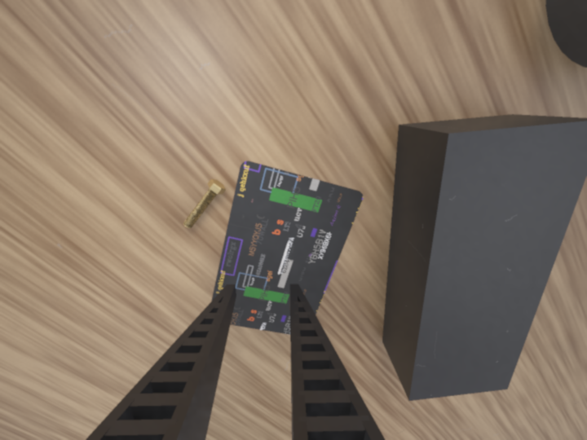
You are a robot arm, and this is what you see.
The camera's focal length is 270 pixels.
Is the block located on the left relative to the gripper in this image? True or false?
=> false
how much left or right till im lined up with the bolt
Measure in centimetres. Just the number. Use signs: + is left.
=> 2.3
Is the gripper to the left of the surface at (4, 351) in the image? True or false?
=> false
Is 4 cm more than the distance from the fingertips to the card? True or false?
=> true
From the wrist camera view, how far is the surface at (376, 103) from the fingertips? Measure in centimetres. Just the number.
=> 8.7
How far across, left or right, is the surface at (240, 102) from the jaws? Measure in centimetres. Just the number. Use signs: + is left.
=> 0.6
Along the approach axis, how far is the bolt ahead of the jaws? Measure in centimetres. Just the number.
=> 1.1
